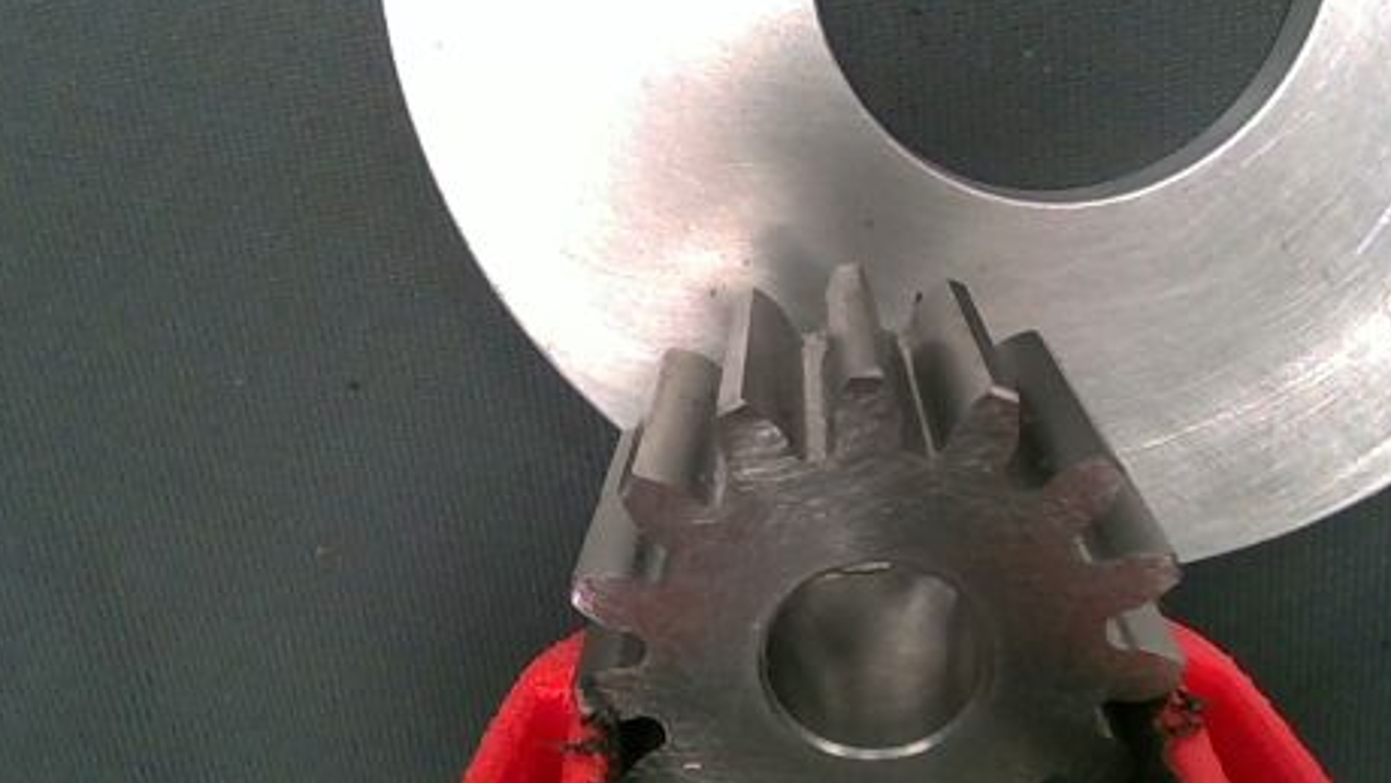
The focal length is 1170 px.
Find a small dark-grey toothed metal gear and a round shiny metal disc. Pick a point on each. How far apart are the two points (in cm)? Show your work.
Small dark-grey toothed metal gear: pixel (878, 569), depth ≈ 8.2 cm
Round shiny metal disc: pixel (1286, 312), depth ≈ 12.3 cm
Difference in the image plane ≈ 5.2 cm
Depth difference = 12.3 − 8.2 = 4.1 cm
Straight-line distance = √(difference in the image plane² + depth difference²) = √(5.2² + 4.1²) = 6.6 cm
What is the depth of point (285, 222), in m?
0.129
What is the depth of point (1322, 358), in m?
0.125
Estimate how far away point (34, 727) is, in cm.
14.9
